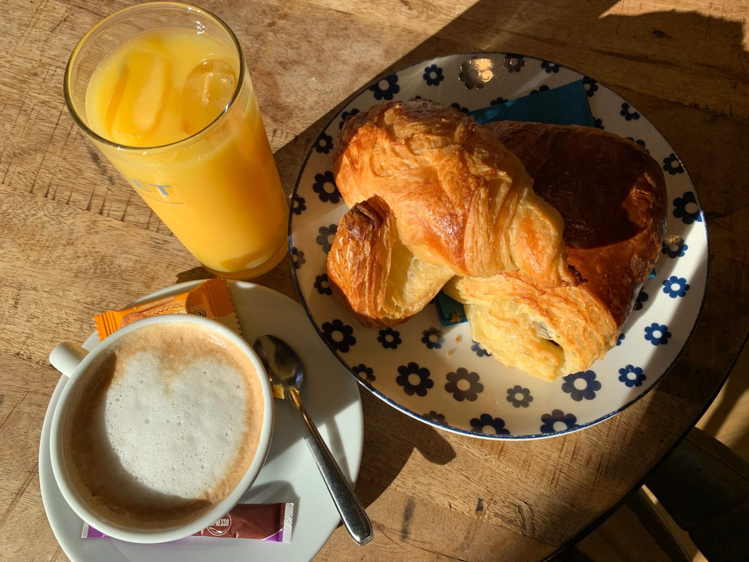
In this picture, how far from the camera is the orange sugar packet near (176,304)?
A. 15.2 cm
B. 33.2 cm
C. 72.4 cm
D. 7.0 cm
B
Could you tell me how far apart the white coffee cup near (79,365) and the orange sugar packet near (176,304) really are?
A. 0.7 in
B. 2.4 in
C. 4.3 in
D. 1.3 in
B
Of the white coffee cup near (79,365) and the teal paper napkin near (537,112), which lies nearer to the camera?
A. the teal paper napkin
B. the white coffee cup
B
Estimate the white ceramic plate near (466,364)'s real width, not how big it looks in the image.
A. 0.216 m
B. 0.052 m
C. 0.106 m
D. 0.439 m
A
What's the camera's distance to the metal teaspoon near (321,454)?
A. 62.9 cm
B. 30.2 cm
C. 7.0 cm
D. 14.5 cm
B
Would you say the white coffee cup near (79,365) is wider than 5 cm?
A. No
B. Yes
B
